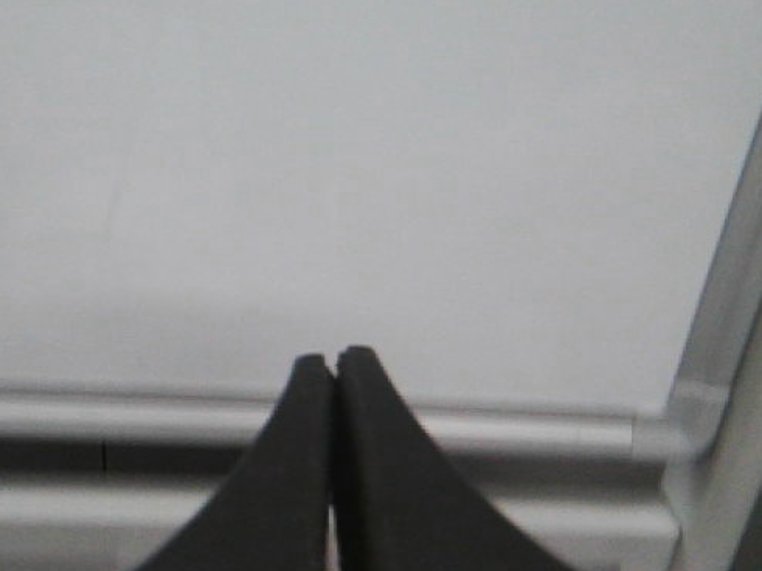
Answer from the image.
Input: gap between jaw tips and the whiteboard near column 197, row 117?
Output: Roughly 5.1 inches.
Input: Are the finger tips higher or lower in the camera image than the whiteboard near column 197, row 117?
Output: Lower.
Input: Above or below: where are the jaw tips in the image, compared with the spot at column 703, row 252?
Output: Below.
